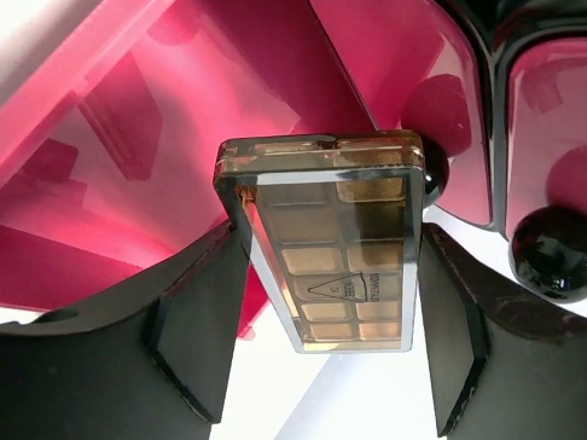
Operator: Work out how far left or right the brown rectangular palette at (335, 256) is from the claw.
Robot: 0.1 cm right
